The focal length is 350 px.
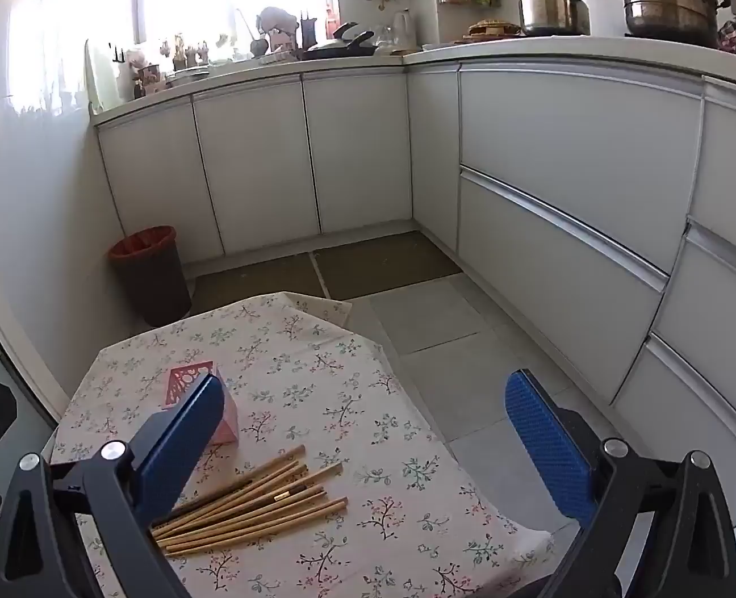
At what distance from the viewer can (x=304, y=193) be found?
129.7 centimetres

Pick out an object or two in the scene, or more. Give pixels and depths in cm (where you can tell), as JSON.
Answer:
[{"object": "chopsticks", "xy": [251, 505], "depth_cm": 35.8}, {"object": "holder", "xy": [193, 383]}]

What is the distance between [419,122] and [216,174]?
30.81 inches

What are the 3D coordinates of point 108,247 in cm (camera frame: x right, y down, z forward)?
(-93.0, -16.8, 99.2)

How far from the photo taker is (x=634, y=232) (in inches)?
18.71

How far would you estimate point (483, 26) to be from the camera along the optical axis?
1011mm

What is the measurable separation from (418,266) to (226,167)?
0.815 metres

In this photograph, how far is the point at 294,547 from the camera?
1.039 feet

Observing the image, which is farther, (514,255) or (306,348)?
(514,255)

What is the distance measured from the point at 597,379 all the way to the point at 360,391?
534 mm

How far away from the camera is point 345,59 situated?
1043 mm

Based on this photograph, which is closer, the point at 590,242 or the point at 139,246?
the point at 590,242

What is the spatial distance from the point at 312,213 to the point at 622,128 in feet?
3.752

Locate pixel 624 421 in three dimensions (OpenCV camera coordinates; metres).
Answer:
(0.566, 0.282, 0.589)

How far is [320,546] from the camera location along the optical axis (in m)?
0.319

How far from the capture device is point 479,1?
1110 mm

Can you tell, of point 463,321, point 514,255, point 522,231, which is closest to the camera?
point 522,231

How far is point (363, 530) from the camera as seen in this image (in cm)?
33.4
